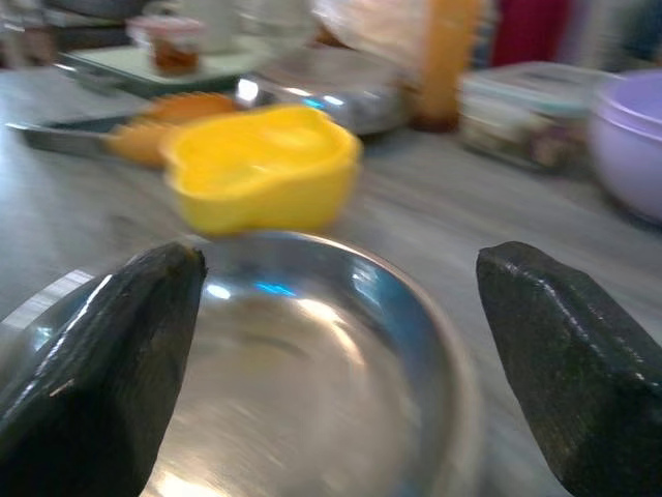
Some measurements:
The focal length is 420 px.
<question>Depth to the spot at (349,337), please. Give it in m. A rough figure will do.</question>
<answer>about 0.17 meters</answer>
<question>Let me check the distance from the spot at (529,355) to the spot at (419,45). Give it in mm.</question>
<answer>about 393 millimeters</answer>
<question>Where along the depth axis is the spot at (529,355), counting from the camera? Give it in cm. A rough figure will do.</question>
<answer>about 8 centimeters</answer>
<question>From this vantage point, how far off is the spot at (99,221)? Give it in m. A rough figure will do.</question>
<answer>about 0.27 meters</answer>
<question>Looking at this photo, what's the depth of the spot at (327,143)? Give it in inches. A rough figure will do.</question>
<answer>about 10 inches</answer>
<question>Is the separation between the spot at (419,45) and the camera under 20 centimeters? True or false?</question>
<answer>false</answer>
